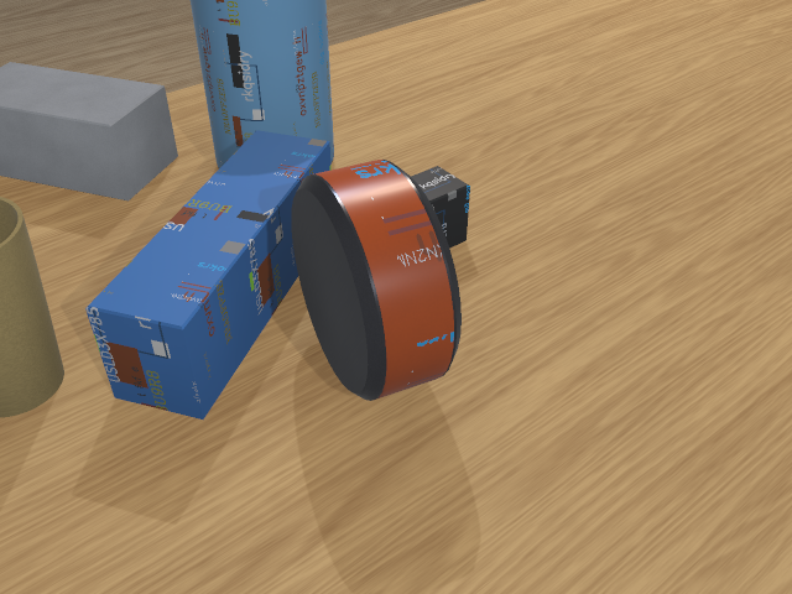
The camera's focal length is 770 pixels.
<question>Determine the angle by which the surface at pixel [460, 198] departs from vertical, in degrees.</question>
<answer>0 degrees</answer>
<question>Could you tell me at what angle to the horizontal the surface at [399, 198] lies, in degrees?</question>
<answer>17 degrees</answer>
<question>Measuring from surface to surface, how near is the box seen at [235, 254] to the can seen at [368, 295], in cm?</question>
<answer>1.2 centimeters</answer>
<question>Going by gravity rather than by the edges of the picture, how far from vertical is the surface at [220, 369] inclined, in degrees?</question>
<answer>0 degrees</answer>
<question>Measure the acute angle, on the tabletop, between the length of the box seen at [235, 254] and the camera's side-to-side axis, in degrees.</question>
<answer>73 degrees</answer>
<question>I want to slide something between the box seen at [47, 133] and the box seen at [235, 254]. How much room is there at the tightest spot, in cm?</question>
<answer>7.2 centimeters</answer>
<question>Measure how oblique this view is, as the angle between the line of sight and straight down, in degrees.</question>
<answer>51 degrees</answer>
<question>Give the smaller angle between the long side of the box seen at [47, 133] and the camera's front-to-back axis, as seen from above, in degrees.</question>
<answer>72 degrees</answer>
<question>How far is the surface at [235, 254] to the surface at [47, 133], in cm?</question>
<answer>17.1 centimeters</answer>
